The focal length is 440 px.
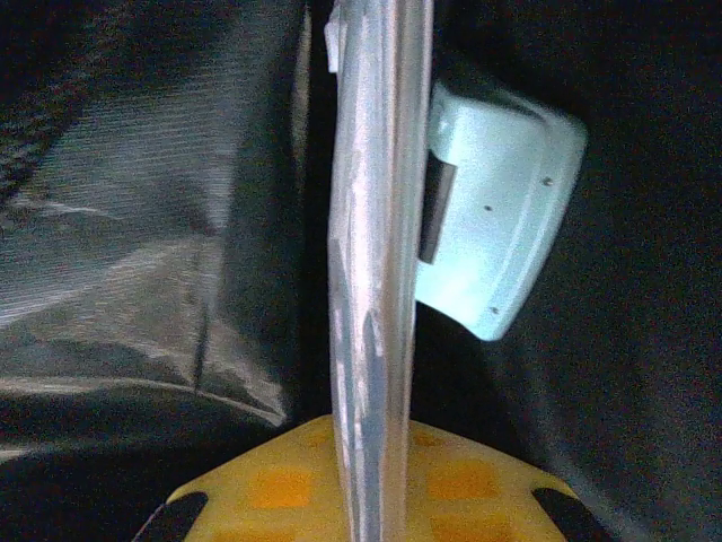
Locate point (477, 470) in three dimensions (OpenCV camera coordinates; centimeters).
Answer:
(1.8, 3.2, 7.0)

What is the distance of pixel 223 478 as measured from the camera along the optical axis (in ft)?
0.223

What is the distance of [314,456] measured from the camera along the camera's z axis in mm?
73

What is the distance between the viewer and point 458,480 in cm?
6.8

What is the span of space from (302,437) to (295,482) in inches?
0.51

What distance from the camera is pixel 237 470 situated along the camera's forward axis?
0.231 ft

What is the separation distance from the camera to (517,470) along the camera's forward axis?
0.068m

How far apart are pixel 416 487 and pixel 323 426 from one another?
25 millimetres

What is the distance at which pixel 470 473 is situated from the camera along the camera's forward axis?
70 millimetres

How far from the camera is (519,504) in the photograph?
6.1 centimetres

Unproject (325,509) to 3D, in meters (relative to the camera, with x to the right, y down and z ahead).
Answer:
(-0.005, 0.033, 0.061)

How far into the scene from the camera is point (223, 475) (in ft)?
0.225

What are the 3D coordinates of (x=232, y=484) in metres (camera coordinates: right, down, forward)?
(-0.020, 0.033, 0.067)

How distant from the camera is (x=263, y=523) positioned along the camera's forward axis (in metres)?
0.059
